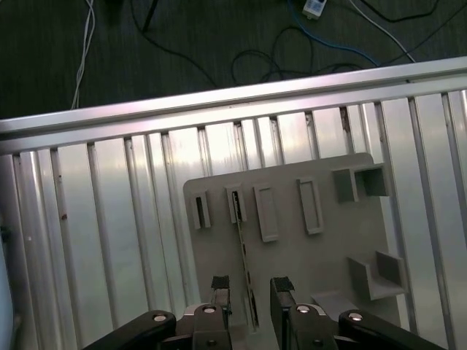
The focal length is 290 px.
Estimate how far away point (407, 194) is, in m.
0.319
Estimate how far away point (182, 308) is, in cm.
30.6
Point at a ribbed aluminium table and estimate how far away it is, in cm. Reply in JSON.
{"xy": [110, 219], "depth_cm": 30.7}
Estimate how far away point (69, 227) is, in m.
0.305
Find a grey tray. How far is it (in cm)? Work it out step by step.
Pixel: (292, 262)
Edges: (196, 270), (385, 238)
Span in pixels = √((385 − 196)² + (270 − 238)²) = 192 px
Physical span ≈ 20.5 cm
Distance from the camera = focal length × physical span / span in pixels = 290 × 20.5 / 192 = 31.0 cm
